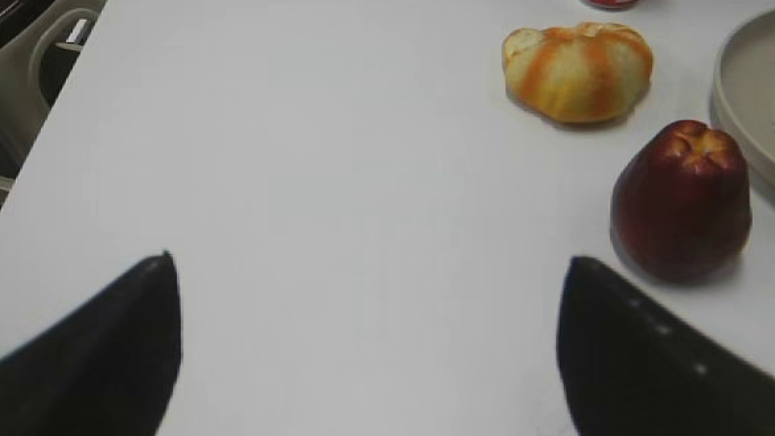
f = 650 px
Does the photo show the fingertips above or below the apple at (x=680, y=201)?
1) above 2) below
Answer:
2)
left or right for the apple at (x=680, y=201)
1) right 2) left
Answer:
1)
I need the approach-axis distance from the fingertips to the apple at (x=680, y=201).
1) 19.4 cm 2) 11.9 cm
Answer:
1)
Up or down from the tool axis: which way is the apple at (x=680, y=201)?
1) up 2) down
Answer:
2)
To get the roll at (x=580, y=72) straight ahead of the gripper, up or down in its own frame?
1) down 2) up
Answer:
1)
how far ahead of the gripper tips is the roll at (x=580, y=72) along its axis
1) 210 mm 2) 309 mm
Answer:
2)
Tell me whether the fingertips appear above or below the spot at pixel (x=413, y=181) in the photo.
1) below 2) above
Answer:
1)
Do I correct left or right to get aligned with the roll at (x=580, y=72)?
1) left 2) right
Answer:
2)
